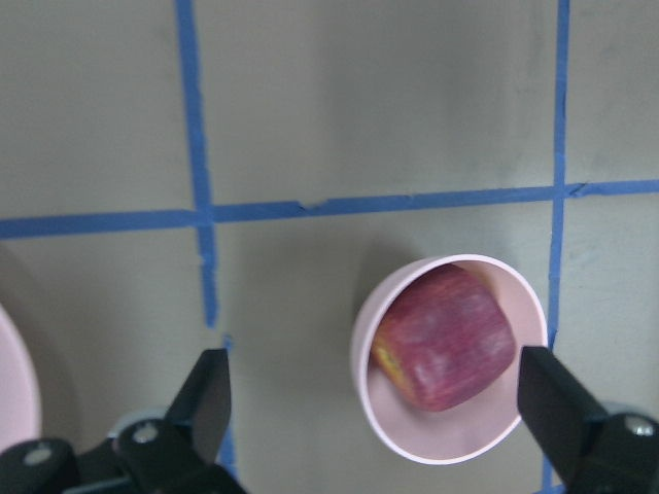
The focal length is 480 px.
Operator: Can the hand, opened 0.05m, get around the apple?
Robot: No
